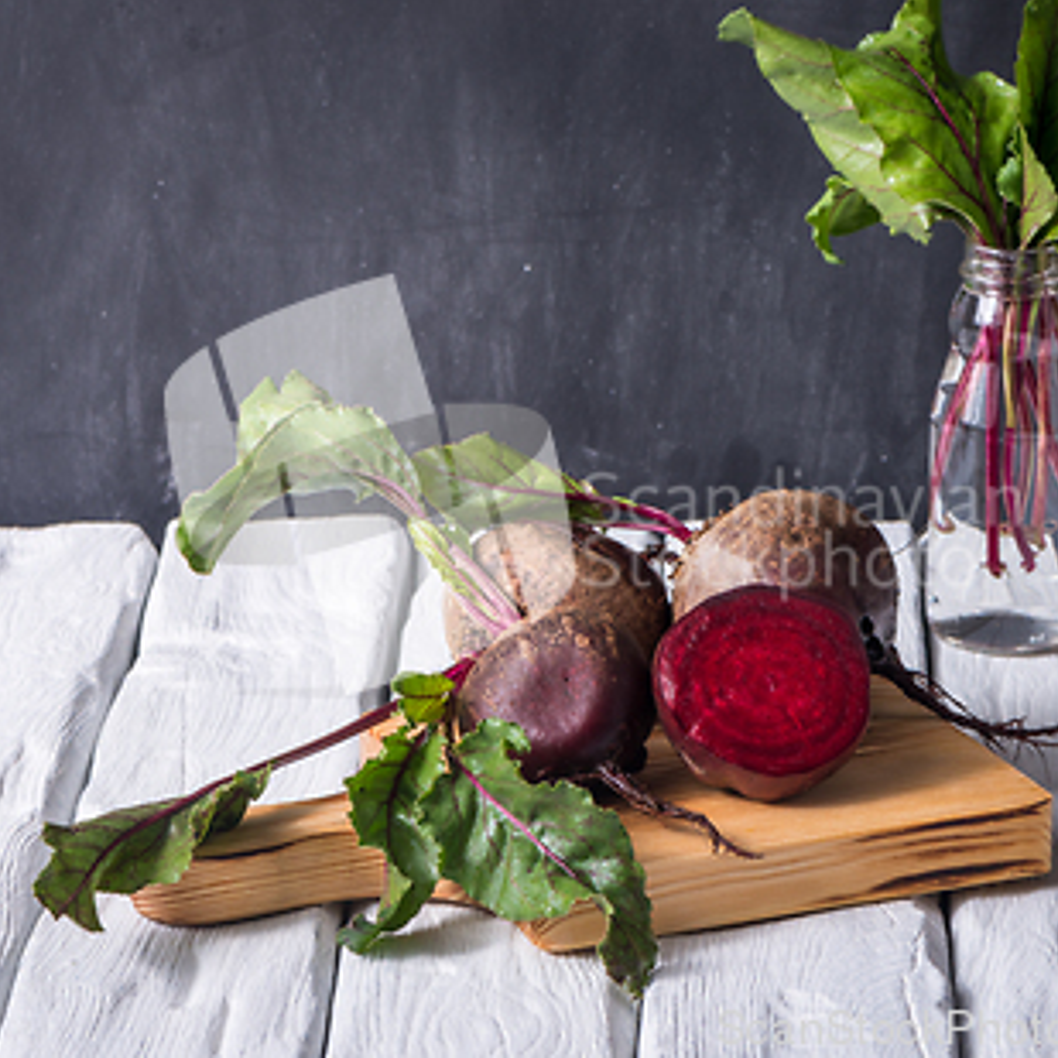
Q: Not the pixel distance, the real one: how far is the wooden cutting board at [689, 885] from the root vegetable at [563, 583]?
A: Around 0.137 m.
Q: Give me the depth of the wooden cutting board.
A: Around 0.808 m.
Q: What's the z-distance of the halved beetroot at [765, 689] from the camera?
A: Around 0.821 m.
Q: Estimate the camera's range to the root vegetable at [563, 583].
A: Around 0.895 m.
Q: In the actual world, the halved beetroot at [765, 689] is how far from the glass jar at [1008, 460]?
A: Around 0.174 m.
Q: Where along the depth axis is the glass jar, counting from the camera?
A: Around 0.938 m.
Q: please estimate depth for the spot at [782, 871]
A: Around 0.813 m.
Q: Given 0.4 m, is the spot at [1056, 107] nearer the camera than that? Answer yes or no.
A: No.
